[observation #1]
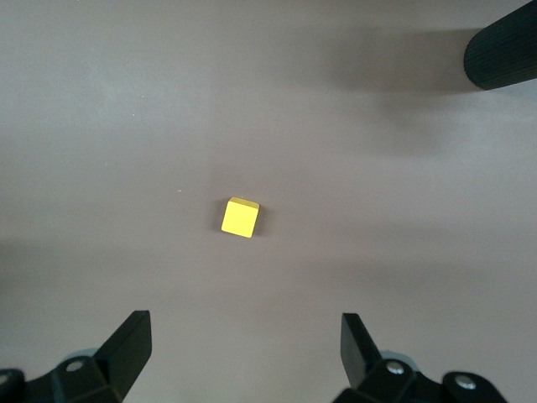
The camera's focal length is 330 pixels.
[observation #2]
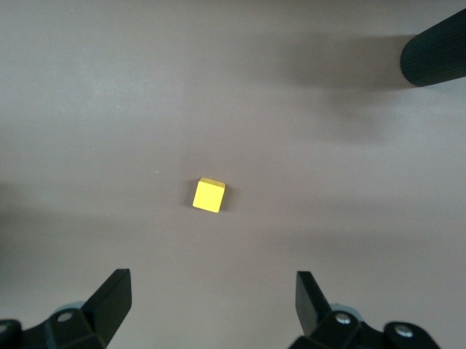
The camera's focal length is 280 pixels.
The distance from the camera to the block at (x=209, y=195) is 51.7 cm.
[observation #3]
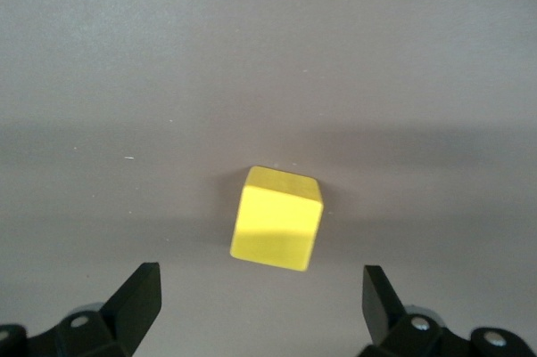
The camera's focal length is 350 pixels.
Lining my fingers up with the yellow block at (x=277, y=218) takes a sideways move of 0.5 cm right.
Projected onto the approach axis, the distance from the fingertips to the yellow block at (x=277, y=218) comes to 5.0 cm.
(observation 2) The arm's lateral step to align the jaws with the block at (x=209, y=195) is 3.2 cm left.
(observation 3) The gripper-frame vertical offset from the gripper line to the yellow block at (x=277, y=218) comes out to 1.1 cm up.
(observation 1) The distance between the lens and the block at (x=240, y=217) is 51.4 cm.
